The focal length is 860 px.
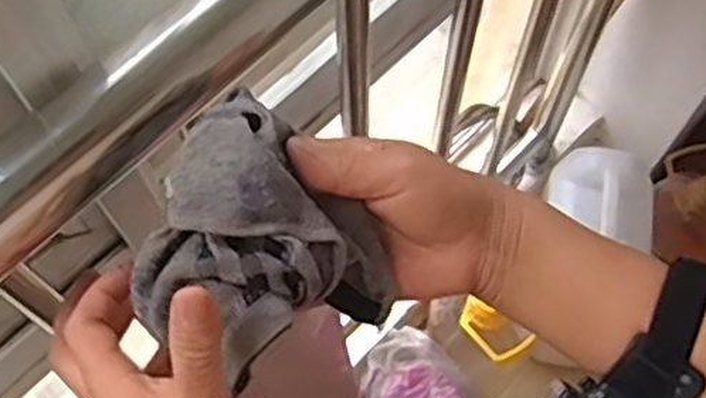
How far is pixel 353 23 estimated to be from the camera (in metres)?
0.532

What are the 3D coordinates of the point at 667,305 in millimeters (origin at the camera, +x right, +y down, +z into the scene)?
(148, 50, 407)

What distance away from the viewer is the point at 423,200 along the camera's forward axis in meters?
0.404

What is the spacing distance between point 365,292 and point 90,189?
151mm

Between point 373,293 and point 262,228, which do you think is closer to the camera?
point 262,228

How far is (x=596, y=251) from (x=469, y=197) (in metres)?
0.069

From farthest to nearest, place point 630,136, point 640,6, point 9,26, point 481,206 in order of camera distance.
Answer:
point 630,136, point 640,6, point 481,206, point 9,26

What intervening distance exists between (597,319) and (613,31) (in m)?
0.854

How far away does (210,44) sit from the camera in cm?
126.4

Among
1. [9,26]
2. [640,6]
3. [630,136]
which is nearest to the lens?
[9,26]

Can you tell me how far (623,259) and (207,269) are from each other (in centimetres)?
20.2

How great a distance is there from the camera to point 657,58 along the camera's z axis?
1.180 meters

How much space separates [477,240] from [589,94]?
96.2 cm

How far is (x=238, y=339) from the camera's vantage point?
37.1cm

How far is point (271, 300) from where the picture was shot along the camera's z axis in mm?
374

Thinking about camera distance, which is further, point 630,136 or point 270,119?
point 630,136

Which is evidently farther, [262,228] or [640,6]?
[640,6]

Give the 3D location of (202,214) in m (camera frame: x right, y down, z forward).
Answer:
(-0.065, 0.007, 0.365)

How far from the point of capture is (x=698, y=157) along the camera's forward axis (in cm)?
126.7

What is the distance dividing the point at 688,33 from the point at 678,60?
0.045 m

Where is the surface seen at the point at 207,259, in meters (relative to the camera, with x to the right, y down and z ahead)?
(-0.062, 0.026, 0.366)

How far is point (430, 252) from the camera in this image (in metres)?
0.425

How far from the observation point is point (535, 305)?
16.53 inches
